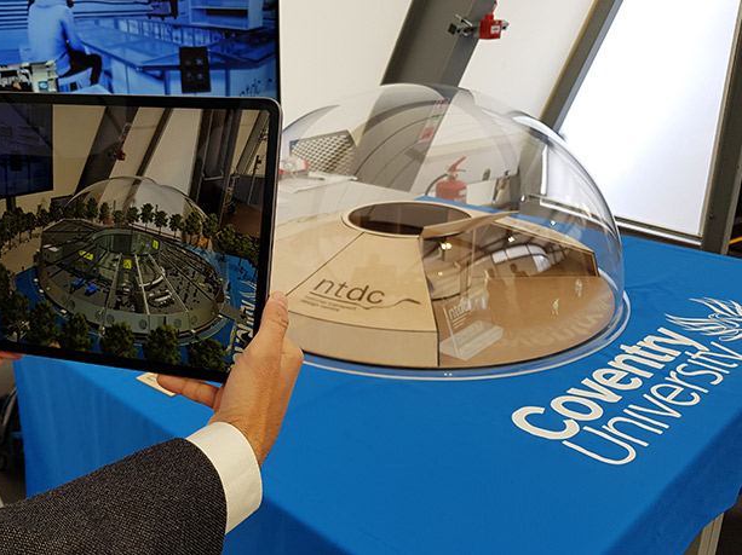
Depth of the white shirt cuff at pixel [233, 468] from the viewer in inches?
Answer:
30.8 inches
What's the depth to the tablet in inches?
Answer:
34.9 inches
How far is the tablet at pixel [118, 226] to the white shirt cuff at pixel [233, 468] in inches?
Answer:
10.5 inches
